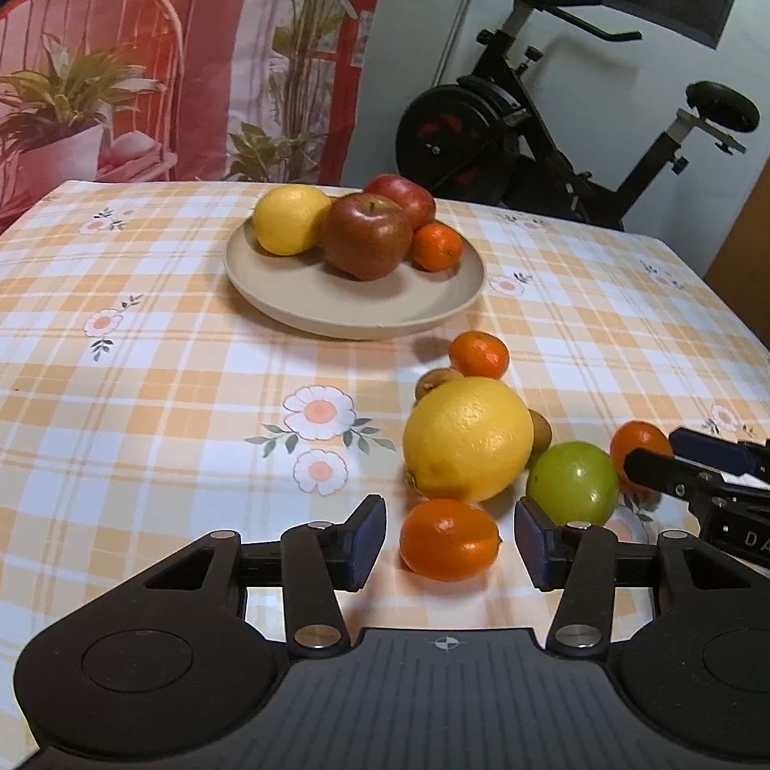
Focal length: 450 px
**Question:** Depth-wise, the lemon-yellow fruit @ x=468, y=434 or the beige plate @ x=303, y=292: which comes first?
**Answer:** the lemon-yellow fruit

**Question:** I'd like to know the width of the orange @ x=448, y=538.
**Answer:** roughly 4.0 centimeters

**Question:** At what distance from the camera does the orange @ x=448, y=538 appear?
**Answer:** roughly 16.8 centimeters

